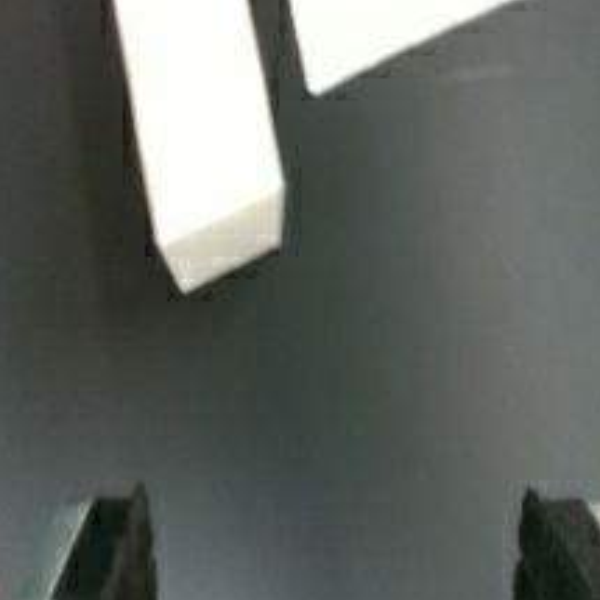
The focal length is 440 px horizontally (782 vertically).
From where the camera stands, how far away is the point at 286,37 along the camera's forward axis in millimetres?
144

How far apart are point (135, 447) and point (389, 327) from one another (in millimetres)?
77

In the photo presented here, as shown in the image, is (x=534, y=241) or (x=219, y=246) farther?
(x=534, y=241)

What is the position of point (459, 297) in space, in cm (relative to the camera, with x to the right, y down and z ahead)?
(5.0, 0.0, 13.8)

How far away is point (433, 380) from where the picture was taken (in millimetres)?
135

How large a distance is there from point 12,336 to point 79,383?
0.020m

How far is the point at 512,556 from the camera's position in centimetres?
13.0

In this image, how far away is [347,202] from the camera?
139mm

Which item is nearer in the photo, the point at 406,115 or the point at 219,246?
the point at 219,246

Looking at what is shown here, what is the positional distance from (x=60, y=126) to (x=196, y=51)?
0.180ft

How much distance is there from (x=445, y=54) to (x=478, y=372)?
60 millimetres

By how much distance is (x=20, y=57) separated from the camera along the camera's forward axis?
0.136 meters

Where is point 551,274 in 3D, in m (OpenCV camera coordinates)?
(0.081, -0.005, 0.142)

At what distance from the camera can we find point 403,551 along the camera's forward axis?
12.8 centimetres

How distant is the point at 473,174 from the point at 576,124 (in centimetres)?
3.9

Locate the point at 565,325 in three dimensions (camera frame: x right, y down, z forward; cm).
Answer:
(8.5, 0.5, 14.0)

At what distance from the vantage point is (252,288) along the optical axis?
13.3cm

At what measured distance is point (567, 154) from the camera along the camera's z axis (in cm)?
14.7

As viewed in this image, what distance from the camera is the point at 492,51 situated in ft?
0.489

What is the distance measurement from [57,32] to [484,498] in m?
0.153
